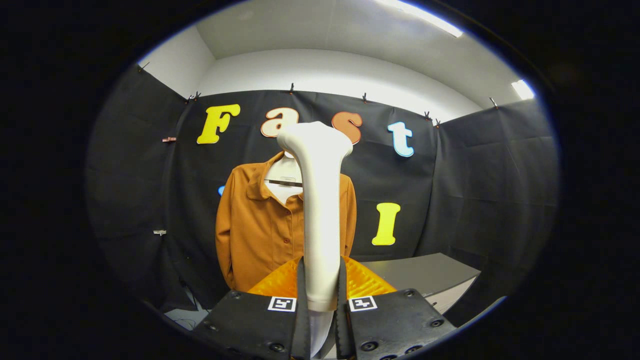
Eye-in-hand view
How far is the spot at pixel column 320, row 212 from where the picture was taken?

0.118 m.

How far is the orange shirt at column 260, row 225 from where the picture was taken?

0.442 m.

How far is the spot at pixel column 226, row 121 from where the picture was taken?

0.835 m.

How far is the grey counter at column 424, row 275 from where the picture was taken?

0.428 m.

How far is the garment steamer at column 320, row 200 from where the picture was taken?

0.120 m.

How far is the spot at pixel column 382, row 293 from where the picture was taken?

0.071 m.

